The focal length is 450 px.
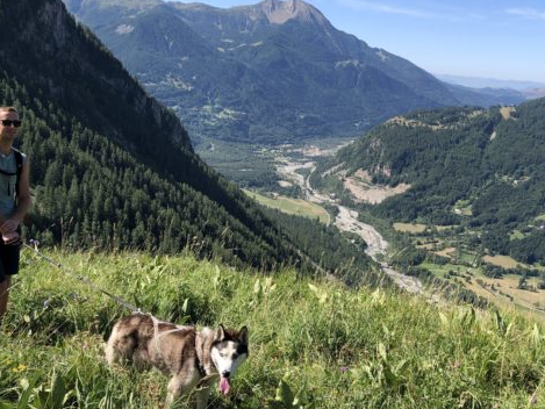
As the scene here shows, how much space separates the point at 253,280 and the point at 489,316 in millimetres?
4705

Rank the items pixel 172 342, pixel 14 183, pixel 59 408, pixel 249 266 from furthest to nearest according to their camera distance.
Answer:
1. pixel 249 266
2. pixel 14 183
3. pixel 172 342
4. pixel 59 408

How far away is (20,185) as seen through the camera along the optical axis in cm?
683

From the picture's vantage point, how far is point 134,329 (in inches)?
230

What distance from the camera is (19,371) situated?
4.53 m

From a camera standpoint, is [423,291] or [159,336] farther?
[423,291]

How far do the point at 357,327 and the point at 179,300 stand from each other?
3093 mm

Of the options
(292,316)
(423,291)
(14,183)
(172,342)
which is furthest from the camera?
(423,291)

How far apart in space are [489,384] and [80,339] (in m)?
5.56

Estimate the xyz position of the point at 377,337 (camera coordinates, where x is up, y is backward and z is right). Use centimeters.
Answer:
(-211, -728, 164)

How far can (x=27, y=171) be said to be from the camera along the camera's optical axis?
7.06m

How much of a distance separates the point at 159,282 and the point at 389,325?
4178 millimetres

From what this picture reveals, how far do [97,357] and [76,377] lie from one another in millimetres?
572

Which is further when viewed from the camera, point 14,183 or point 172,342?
point 14,183

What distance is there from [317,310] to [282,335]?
1010mm

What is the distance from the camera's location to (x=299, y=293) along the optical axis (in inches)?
392

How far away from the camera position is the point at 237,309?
323 inches

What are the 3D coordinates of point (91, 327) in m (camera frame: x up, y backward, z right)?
(-1.91, -6.92, -2.82)

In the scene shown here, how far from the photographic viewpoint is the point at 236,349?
4.97 m

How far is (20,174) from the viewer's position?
6.83 m

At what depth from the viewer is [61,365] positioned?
4.91 m

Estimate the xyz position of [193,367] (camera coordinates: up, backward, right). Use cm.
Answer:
(-193, -532, -93)

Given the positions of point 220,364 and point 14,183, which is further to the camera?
point 14,183
